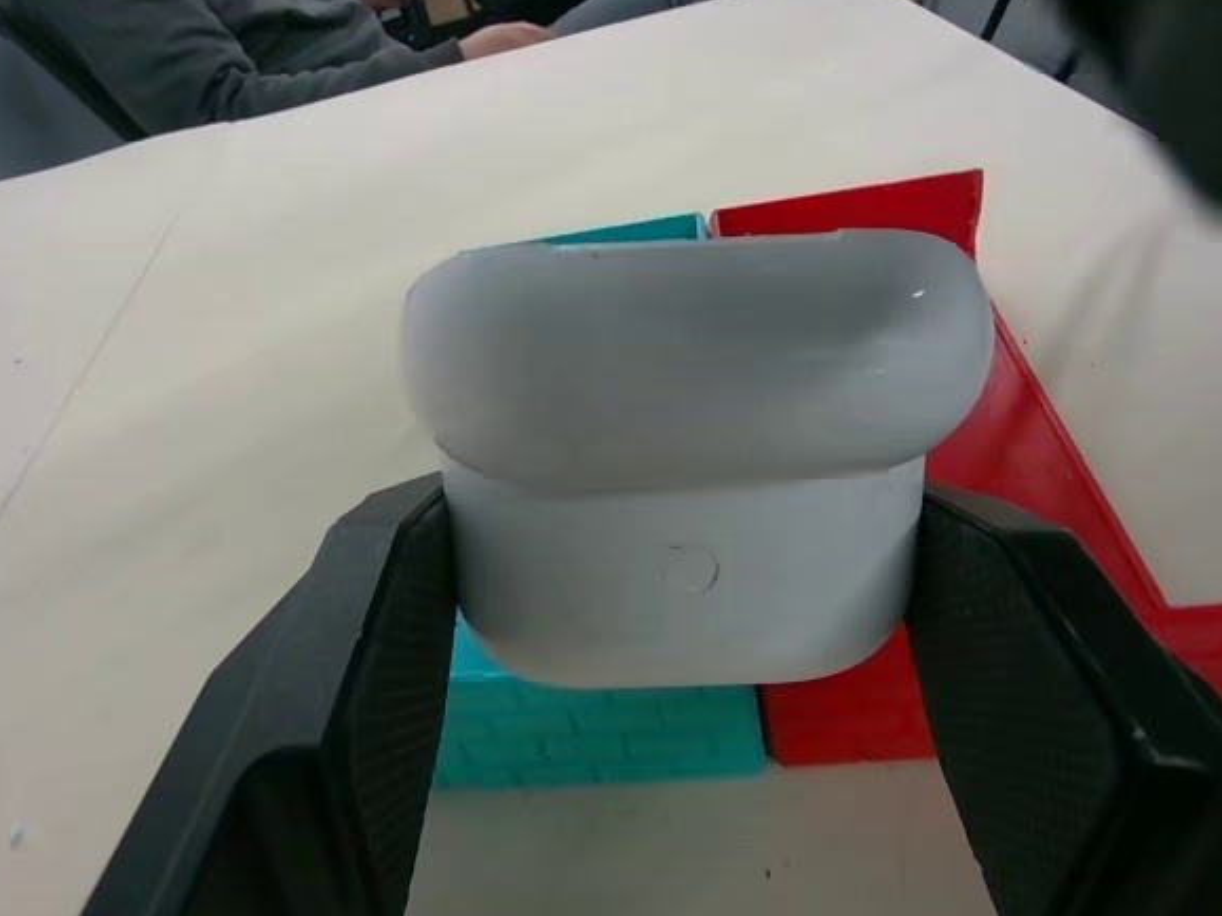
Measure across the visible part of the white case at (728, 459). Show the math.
Real size ≈ 4.9 cm
Edge pixels: (442, 471), (927, 452)
Size in pixels = sqrt((927 - 442)^2 + (471 - 452)^2) = 485 px
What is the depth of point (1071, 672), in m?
0.062
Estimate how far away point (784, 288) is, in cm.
7.6
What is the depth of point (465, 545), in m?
0.089
